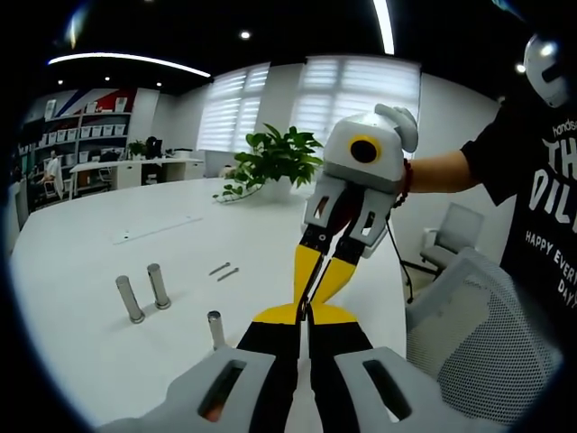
How far back from the lens is the surface at column 422, row 207?
=> 6.7 ft.
how far away is the surface at column 229, row 308 from the camera in this shot
=> 0.8 ft.
How far does the camera sit from the surface at column 310, row 68?
=> 7.6 ft.
quick q: the surface at column 463, row 222 farther from cam than the surface at column 326, row 56?
=> No.
how much further back is the surface at column 282, row 165 compared to the surface at column 167, row 353
=> 2.2 ft.
